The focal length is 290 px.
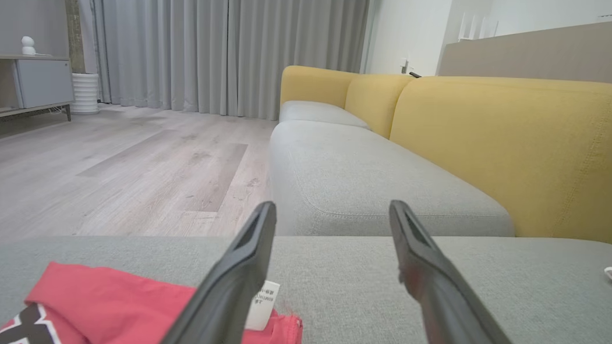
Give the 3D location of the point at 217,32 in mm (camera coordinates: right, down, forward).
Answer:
(-964, -1526, 3271)

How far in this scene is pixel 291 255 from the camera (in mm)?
349

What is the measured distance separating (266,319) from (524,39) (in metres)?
1.451

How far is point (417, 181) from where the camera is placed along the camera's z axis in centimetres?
71.4

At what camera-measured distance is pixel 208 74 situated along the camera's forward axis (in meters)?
3.388

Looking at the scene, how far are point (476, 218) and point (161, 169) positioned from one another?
1544 millimetres

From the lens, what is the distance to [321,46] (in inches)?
134.25

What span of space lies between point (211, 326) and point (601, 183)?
843 millimetres

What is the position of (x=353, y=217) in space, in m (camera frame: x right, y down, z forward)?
(0.099, 0.094, 0.579)

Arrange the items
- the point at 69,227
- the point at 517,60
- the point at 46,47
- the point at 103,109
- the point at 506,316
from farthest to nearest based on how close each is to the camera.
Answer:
the point at 103,109 → the point at 46,47 → the point at 517,60 → the point at 69,227 → the point at 506,316

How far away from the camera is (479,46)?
137.8cm

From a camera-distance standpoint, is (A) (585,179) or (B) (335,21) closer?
(A) (585,179)

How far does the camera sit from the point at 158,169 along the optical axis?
161.1 centimetres

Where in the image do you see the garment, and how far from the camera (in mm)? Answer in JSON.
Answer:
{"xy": [104, 314], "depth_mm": 185}

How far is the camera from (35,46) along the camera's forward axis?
2.398 meters

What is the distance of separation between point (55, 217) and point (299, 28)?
301.9cm

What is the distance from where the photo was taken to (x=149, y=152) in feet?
6.122
